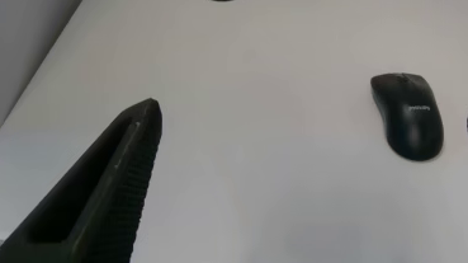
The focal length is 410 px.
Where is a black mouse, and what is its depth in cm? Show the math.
Position in the image: (401, 90)
Opposite edges: (384, 123), (436, 106)
Apparent span = sqrt((436 - 384)**2 + (123 - 106)**2) = 55 px
Actual span ~ 5.1 cm
Depth = focal length * actual span / apparent span = 410 * 5.1 / 55 = 38.0 cm
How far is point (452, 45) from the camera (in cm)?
51.9
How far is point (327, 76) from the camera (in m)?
0.470
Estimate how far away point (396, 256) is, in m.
0.318
